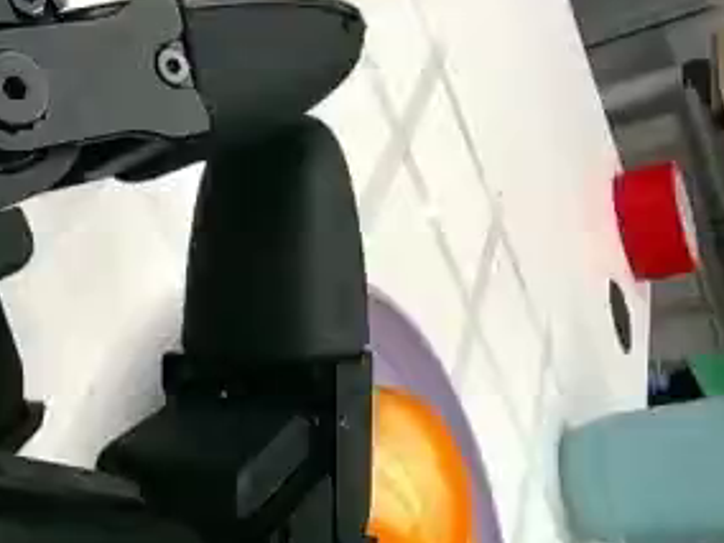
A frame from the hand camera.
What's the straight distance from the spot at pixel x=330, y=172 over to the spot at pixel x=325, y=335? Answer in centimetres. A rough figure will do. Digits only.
2
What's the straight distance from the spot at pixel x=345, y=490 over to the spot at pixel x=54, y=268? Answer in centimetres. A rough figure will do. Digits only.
15
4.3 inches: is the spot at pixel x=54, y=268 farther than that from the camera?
yes
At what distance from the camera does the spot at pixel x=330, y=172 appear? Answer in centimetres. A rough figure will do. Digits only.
12
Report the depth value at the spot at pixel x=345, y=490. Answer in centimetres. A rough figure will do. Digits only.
11
